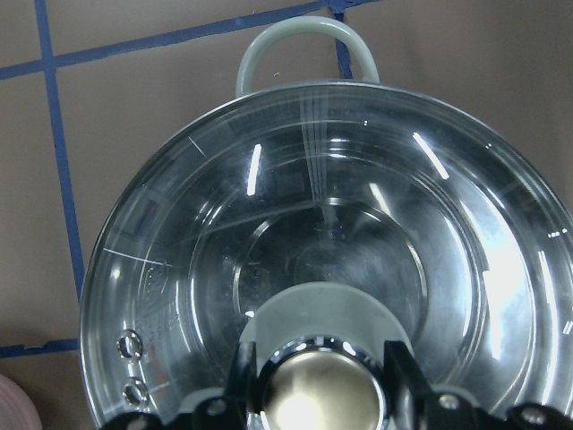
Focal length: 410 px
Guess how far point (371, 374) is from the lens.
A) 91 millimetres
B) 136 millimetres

B) 136 millimetres

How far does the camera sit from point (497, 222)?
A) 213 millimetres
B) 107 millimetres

A) 213 millimetres

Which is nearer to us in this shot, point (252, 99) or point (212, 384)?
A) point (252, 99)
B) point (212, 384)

A) point (252, 99)

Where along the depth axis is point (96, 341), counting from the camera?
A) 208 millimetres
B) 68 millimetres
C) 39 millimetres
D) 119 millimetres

A) 208 millimetres

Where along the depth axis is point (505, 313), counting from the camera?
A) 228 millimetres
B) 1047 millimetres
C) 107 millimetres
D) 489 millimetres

A) 228 millimetres

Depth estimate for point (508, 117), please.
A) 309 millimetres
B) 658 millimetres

A) 309 millimetres

